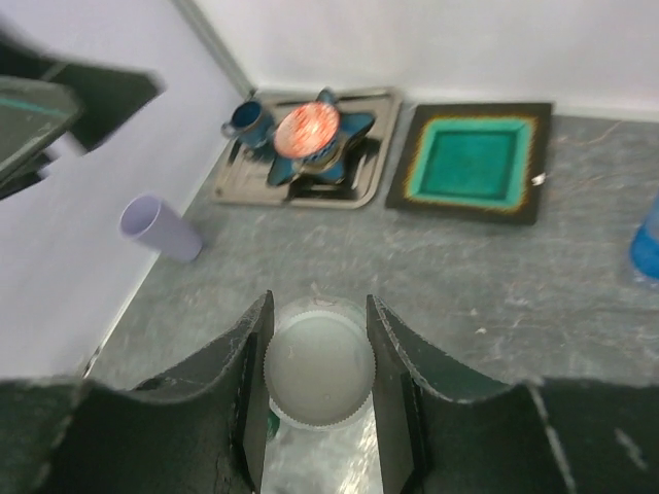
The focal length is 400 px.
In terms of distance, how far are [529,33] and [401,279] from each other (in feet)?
1.239

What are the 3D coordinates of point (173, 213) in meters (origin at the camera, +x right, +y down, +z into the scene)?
(-0.262, -0.059, 0.684)

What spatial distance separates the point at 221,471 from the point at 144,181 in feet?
2.739

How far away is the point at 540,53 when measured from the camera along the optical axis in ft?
1.833

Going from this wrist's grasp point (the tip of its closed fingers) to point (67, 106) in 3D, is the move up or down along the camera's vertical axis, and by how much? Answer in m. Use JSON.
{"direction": "up", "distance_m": 0.080}

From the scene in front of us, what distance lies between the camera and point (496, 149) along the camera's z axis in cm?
59.2

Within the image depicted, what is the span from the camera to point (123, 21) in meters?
0.696

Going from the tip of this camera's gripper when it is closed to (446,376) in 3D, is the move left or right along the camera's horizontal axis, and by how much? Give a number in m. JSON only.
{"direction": "right", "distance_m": 0.025}

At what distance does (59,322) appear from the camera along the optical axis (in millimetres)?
735

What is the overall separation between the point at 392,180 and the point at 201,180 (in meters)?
0.442

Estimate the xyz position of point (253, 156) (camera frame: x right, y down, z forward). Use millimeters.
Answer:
(-149, -184, 812)

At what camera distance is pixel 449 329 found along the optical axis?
516 mm

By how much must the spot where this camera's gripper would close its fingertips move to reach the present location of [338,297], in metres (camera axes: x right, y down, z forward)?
(0.018, 0.053, 0.450)

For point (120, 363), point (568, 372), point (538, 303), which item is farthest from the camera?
point (120, 363)

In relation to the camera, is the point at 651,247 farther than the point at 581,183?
No

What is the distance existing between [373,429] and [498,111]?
1.623 ft

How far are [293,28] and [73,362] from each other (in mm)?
760

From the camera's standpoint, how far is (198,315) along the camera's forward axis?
686mm

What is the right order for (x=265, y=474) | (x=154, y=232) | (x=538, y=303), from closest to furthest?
(x=538, y=303)
(x=265, y=474)
(x=154, y=232)

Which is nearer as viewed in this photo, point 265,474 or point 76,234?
point 265,474

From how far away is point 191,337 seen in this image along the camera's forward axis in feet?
2.203

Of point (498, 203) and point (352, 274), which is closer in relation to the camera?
point (498, 203)

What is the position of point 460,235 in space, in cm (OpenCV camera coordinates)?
(18.8, -1.8, 56.8)

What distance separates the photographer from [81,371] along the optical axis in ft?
2.470

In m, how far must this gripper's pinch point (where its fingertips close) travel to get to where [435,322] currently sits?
0.412

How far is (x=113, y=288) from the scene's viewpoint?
0.808 meters

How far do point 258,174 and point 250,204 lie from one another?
0.223 feet
